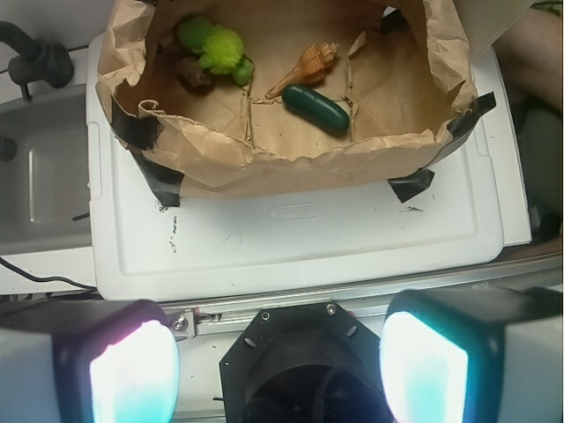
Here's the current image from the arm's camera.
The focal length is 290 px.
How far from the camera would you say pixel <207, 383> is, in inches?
Approx. 10.9 inches.
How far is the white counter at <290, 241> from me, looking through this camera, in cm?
Approx. 28.0 centimetres.
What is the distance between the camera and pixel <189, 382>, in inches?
Approx. 11.0 inches.
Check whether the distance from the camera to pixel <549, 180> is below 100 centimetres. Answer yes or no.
Yes.
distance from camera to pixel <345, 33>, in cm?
Approx. 28.8 centimetres.
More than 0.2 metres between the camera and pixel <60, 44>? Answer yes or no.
Yes.
